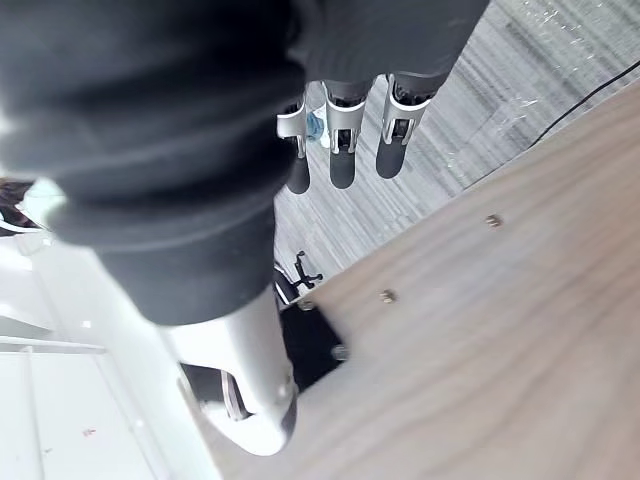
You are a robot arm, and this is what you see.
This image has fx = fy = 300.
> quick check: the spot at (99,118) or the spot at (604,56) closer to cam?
spot at (99,118)
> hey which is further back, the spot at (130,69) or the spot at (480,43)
spot at (480,43)
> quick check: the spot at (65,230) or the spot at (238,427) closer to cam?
spot at (65,230)
